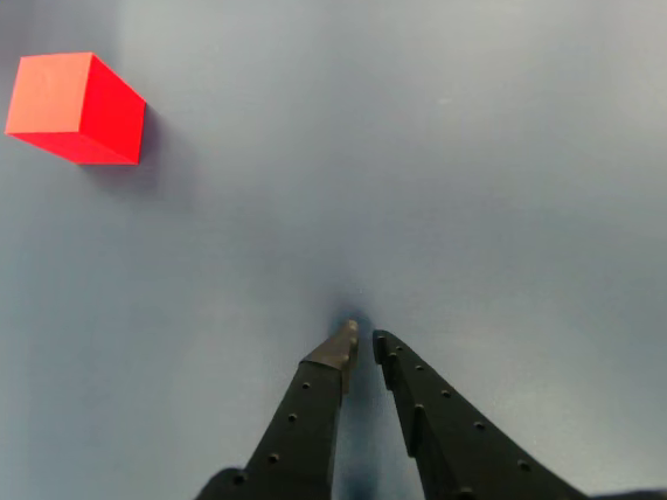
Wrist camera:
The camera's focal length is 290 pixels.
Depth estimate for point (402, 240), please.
0.137 metres.
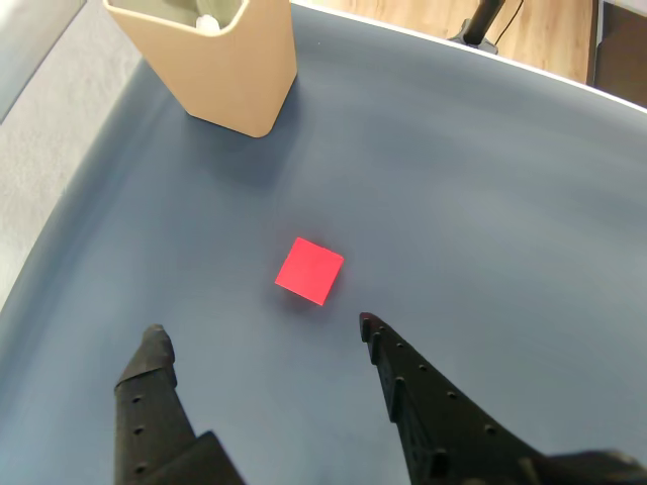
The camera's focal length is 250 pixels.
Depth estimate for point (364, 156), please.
0.234 metres.
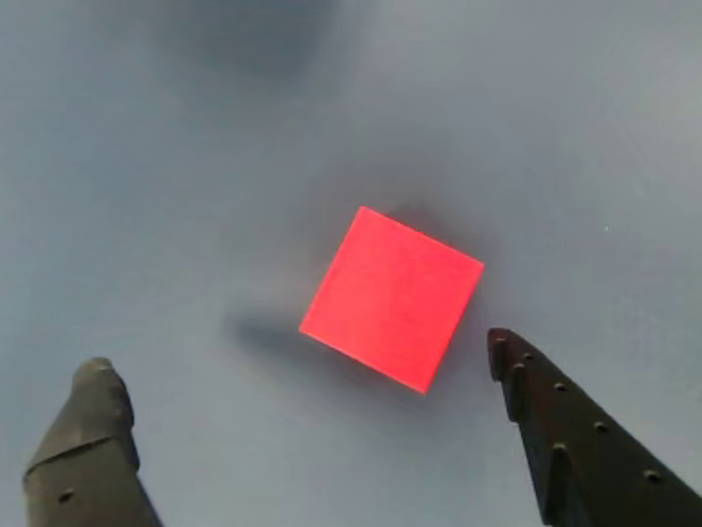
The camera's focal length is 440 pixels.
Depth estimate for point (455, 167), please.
0.155 metres.
